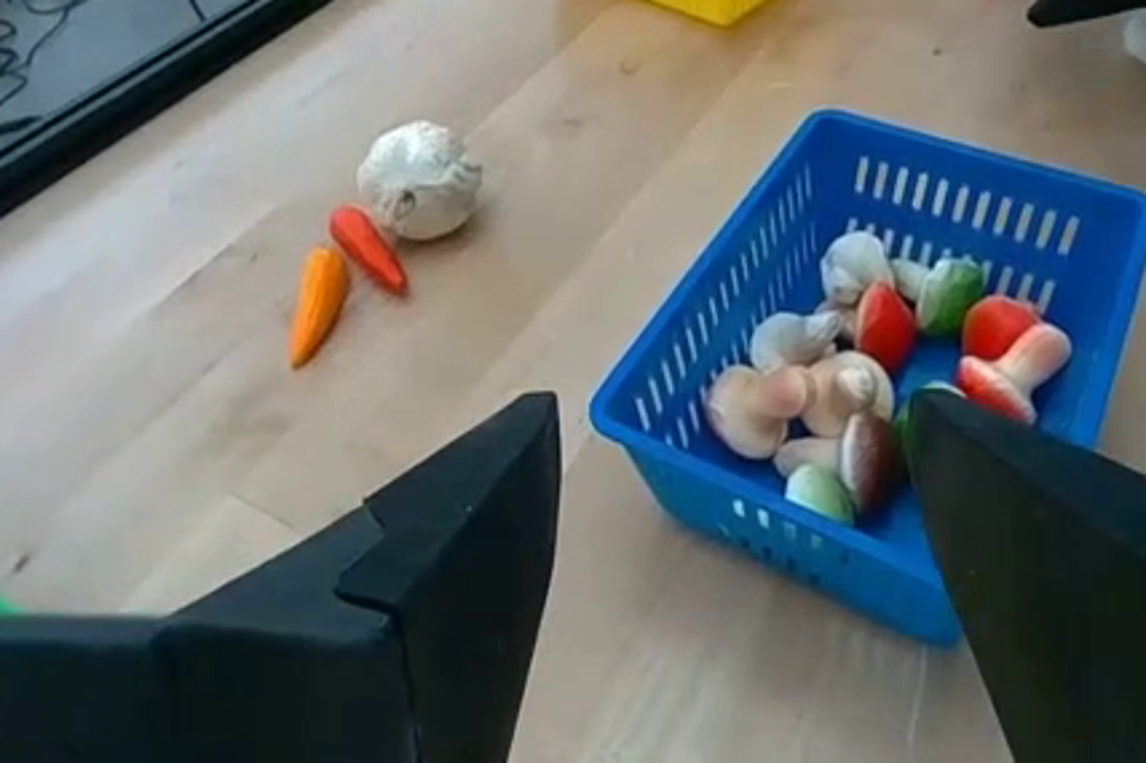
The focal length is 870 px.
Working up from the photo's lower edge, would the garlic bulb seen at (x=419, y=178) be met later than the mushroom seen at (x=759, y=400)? Yes.
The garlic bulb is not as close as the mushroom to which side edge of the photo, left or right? Right.
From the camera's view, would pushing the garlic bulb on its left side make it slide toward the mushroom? Yes.
